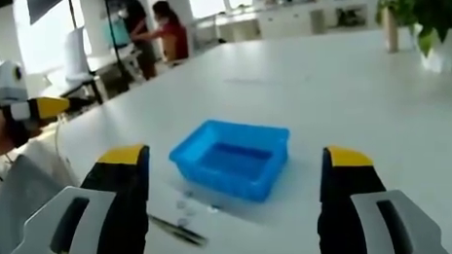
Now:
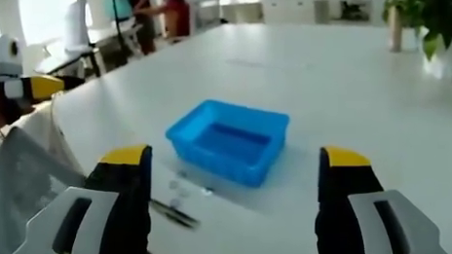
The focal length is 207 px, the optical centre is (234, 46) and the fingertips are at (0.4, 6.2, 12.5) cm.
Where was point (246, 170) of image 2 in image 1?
[250, 186]
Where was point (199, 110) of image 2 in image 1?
[201, 131]
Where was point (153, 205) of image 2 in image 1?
[161, 225]
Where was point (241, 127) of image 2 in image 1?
[243, 145]
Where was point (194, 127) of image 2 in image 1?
[197, 148]
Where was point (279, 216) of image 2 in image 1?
[283, 228]
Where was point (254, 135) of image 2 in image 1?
[256, 151]
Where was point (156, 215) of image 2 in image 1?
[164, 234]
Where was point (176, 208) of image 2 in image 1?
[183, 227]
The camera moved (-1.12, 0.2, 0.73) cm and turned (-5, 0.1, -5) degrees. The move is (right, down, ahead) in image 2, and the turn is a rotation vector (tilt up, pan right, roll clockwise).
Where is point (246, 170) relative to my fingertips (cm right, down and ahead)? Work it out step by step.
Same point in image 1: (250, 186)
Lens distortion: too large to triangulate
Estimated depth ≈ 22.5 cm
Right of the camera ≈ 1.5 cm
Down from the camera ≈ 15.4 cm
Offset = (right, down, depth) - fingertips = (1.5, 15.4, 22.5) - (0.4, 6.2, 12.5) = (1.1, 9.2, 10.0) cm
Between the fingers? no
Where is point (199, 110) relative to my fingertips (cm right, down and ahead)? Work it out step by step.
Same point in image 1: (201, 131)
Lens distortion: small
Corrected for the turn = (201, 131) rotated by (5, -0.1, 5) degrees = (195, 108)
Parallax in x = 195 - 199 = -4 px, too small to triangulate
Estimated depth ≈ 36.6 cm
Right of the camera ≈ -6.5 cm
Down from the camera ≈ 11.7 cm
Offset = (right, down, depth) - fingertips = (-6.5, 11.7, 36.6) - (0.4, 6.2, 12.5) = (-6.9, 5.5, 24.1) cm
Between the fingers? no
